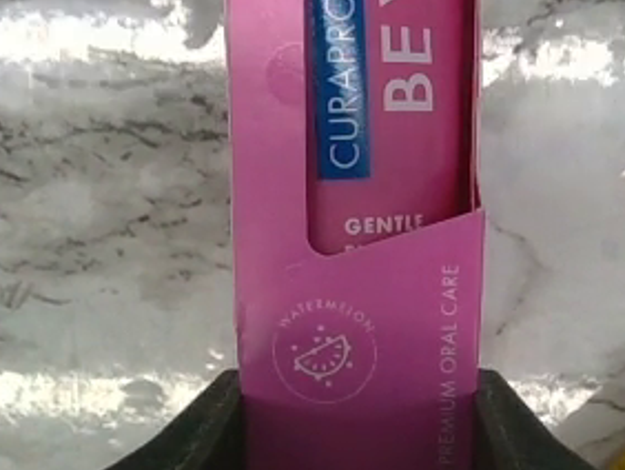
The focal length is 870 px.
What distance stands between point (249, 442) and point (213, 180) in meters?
0.083

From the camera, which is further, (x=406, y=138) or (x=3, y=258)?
(x=3, y=258)

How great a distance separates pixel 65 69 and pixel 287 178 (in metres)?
0.080

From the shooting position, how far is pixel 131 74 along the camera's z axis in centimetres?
18.2

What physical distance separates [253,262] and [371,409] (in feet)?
0.090

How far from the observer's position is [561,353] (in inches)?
7.26

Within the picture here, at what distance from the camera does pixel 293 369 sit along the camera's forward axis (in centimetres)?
12.6

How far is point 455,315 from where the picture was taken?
4.92 inches

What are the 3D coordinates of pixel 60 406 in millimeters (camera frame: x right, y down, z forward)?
(-54, 37, 191)

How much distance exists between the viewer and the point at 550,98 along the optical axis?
17.9 cm

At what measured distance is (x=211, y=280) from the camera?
186 millimetres

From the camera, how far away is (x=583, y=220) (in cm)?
18.1

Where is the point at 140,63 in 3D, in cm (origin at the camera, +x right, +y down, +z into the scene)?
(-3.4, -3.5, 18.2)

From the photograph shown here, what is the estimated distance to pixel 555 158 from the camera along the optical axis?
180mm

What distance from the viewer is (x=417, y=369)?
12.6 cm

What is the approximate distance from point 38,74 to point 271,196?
8.3 cm

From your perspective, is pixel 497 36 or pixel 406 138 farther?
pixel 497 36

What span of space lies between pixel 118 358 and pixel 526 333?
8.8 centimetres

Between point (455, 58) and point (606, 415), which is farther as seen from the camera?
point (606, 415)

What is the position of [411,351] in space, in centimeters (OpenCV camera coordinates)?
(1.4, 1.7, 12.5)

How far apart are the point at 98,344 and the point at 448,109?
3.88 inches
